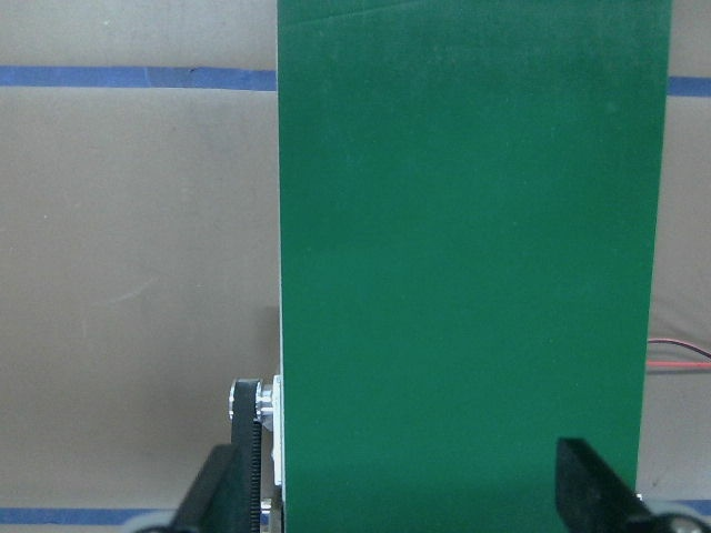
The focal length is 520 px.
* **depth to the point at (356, 192):** 20.1 cm
* **the point at (79, 379) z-depth:** 27.9 cm
* **which nearer the point at (427, 92) vs the point at (57, 287):** the point at (427, 92)
* **more distant: the point at (663, 229) or the point at (449, 345):** the point at (663, 229)
* **the point at (62, 237) to the point at (663, 229) dist:** 32.0 cm
* **depth at the point at (62, 237):** 27.0 cm
